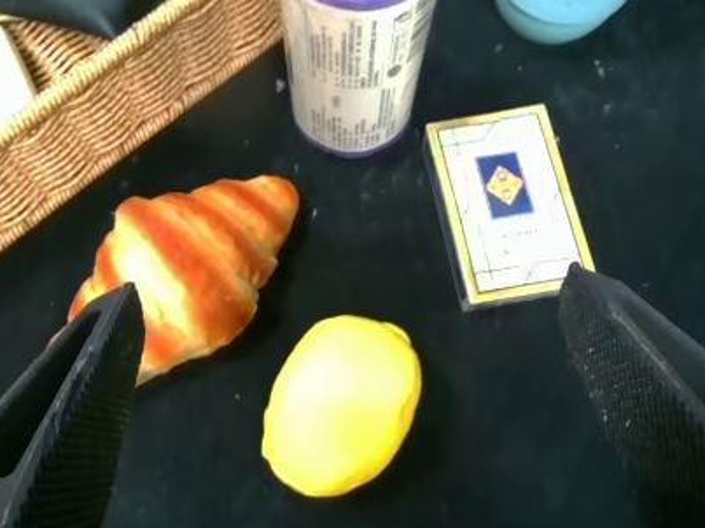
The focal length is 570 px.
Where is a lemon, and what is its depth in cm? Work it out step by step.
Pixel: (343, 406)
Edge pixels: (299, 491), (383, 322)
Apparent span = √((383 − 299)² + (491 − 322)²) = 189 px
Actual span ≈ 7.6 cm
Distance = focal length × actual span ÷ apparent span = 570 × 7.6 ÷ 189 = 22.9 cm
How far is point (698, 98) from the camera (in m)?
0.304
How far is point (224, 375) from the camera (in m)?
0.279
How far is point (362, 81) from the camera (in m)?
0.241
